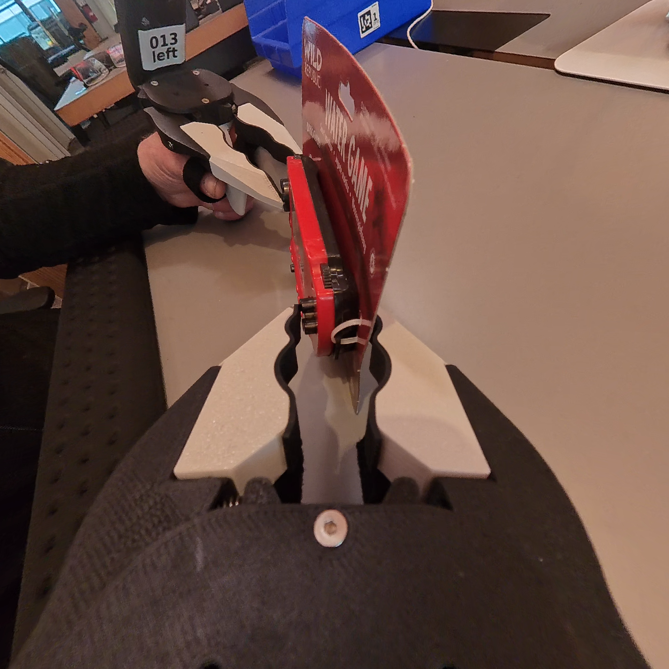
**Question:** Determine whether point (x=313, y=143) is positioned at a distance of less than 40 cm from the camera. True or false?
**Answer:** true

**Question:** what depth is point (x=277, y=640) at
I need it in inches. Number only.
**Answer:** 1.5

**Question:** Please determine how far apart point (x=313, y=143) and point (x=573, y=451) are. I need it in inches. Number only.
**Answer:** 8.7

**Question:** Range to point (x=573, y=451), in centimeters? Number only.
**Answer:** 13.9

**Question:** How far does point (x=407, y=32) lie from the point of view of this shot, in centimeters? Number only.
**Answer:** 48.4

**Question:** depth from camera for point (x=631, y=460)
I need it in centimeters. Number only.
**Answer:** 13.1

